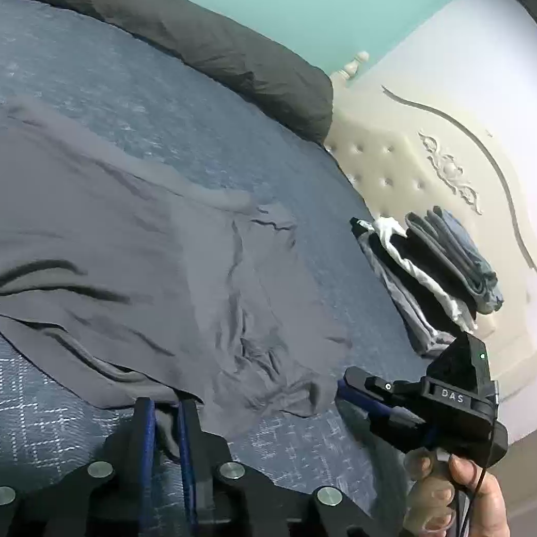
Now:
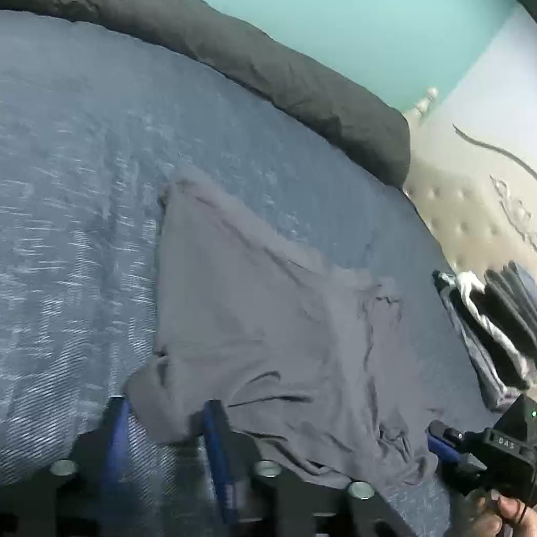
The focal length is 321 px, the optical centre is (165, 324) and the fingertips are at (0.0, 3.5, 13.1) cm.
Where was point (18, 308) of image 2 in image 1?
out of view
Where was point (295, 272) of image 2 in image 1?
[134, 184]
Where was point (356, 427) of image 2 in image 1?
[198, 337]
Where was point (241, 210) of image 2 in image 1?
[75, 128]
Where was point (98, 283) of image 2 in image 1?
out of view
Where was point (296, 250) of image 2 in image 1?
[141, 165]
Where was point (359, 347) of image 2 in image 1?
[220, 262]
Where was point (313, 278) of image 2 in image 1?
[158, 191]
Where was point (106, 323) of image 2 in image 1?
out of view
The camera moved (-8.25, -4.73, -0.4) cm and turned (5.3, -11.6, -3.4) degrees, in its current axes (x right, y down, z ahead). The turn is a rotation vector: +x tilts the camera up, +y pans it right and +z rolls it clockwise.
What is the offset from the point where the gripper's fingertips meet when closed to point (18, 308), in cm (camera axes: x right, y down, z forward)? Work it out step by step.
In image 1: out of view, so can't triangulate
Depth by eye ~ 13.4 cm
Right of the camera ~ -6.6 cm
Down from the camera ~ -0.7 cm
Offset = (right, down, depth) - fingertips = (-6.6, -0.7, 13.4) - (0.0, 3.5, 13.1) = (-6.6, -4.2, 0.3) cm
Between the fingers? no
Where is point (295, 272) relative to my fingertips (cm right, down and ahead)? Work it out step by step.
In image 1: (134, 184)
Lens distortion: too large to triangulate
Depth by eye ~ 24.6 cm
Right of the camera ~ 10.7 cm
Down from the camera ~ -4.3 cm
Offset = (right, down, depth) - fingertips = (10.7, -4.3, 24.6) - (0.0, 3.5, 13.1) = (10.7, -7.8, 11.5) cm
Between the fingers? no
